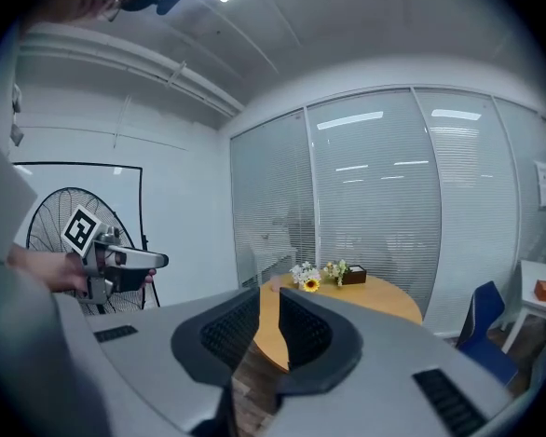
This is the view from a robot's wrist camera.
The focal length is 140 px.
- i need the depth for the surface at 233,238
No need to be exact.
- 1.9 m
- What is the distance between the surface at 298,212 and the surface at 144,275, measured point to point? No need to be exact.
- 1.3 m
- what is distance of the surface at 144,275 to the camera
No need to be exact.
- 0.2 m
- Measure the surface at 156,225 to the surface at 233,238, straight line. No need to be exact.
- 1.0 m
